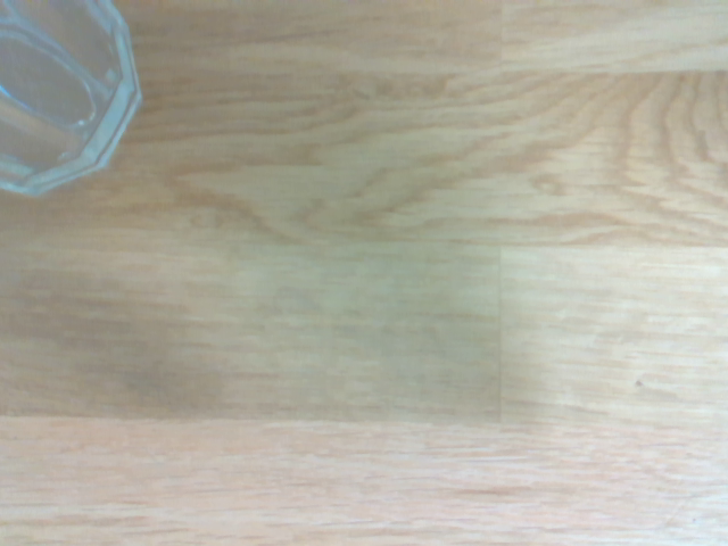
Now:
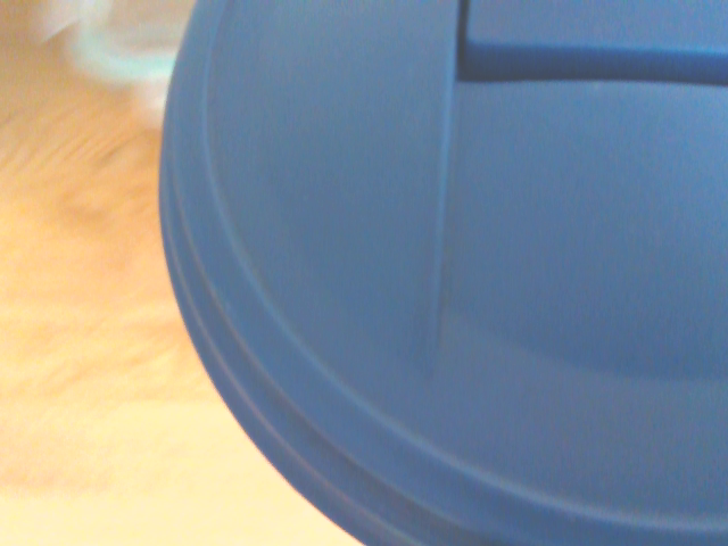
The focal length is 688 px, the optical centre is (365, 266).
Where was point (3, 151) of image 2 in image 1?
out of view
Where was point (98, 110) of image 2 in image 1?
out of view
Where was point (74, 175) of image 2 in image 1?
out of view
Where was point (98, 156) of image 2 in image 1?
out of view
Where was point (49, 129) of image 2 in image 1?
out of view
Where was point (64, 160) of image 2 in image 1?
out of view
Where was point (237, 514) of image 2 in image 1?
out of view
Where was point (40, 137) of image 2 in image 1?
out of view
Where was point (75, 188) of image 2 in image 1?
out of view
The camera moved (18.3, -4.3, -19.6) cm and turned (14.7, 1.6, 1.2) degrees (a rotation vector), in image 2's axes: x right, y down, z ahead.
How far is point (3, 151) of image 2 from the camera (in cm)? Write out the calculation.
Match in image 1: out of view, so can't triangulate
Estimated depth ~ 43.7 cm
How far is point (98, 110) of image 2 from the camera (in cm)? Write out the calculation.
Match in image 1: out of view, so can't triangulate
Estimated depth ~ 44.4 cm
